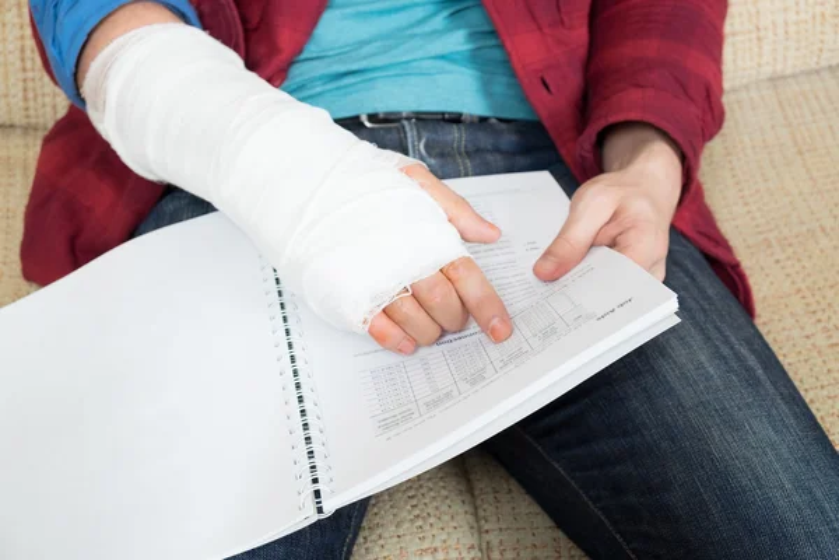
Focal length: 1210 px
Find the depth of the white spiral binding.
approx. 787 millimeters
